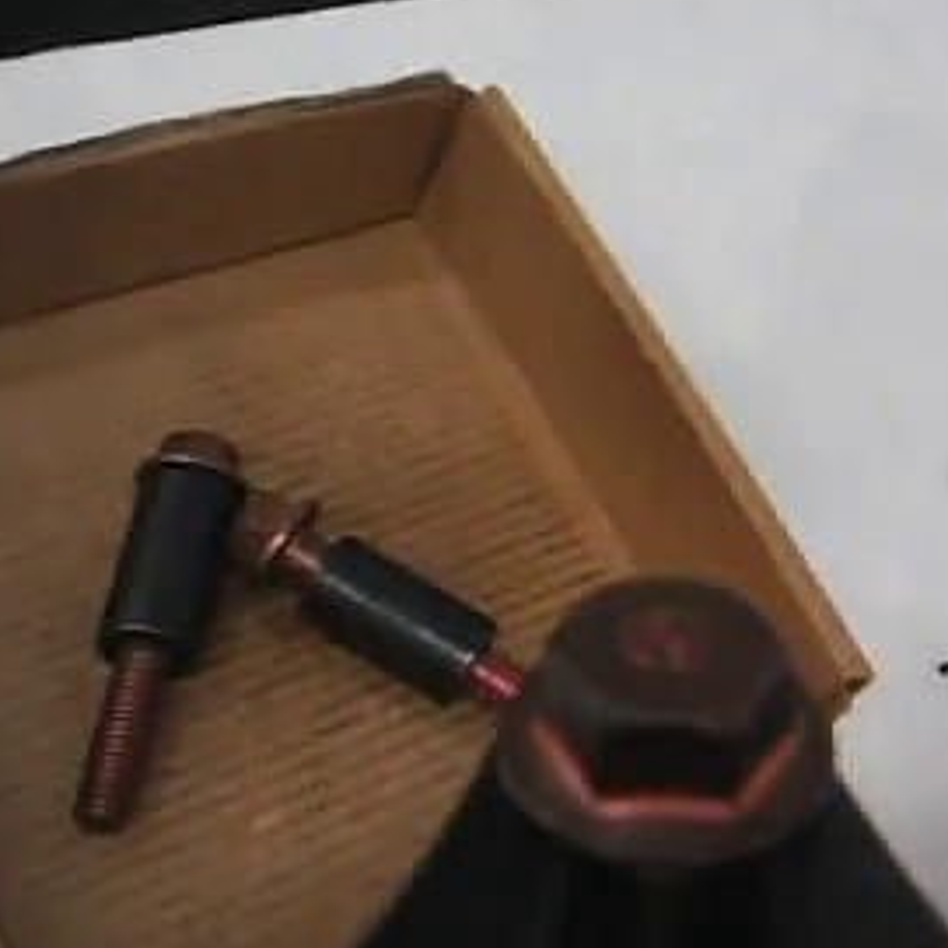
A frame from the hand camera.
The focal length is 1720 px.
(1) width check, the coppery hex-headed bolt at (662, 739) vs 0.7 centimetres: is it wider
(yes/no)
Solution: yes
